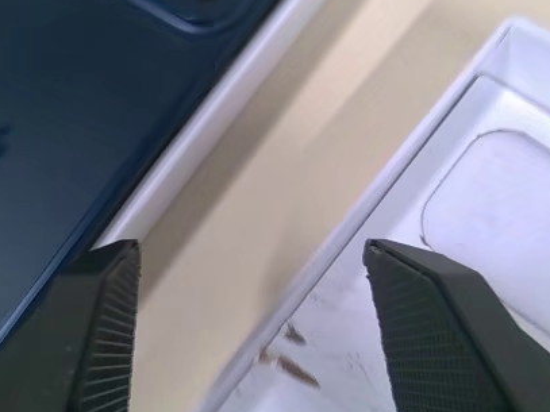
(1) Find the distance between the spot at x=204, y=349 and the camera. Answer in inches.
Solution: 5.5
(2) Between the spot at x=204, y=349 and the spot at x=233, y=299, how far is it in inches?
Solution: 0.6
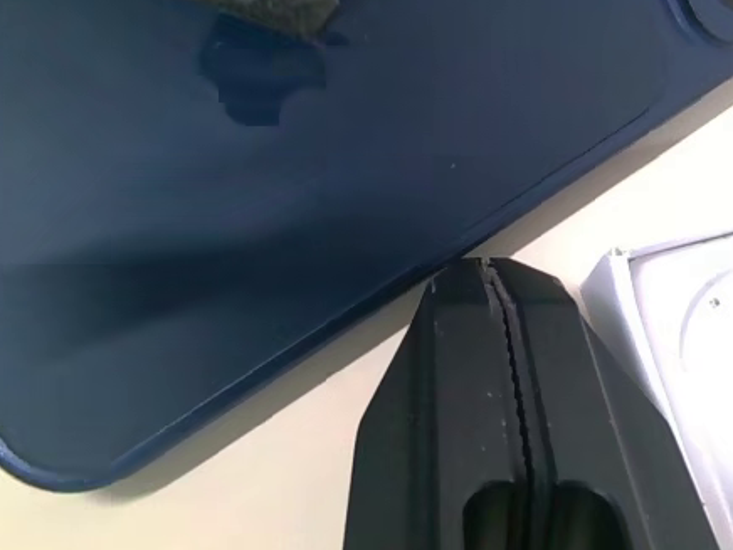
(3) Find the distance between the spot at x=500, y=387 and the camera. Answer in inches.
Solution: 2.6
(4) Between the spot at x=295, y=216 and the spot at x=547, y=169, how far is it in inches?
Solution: 1.5
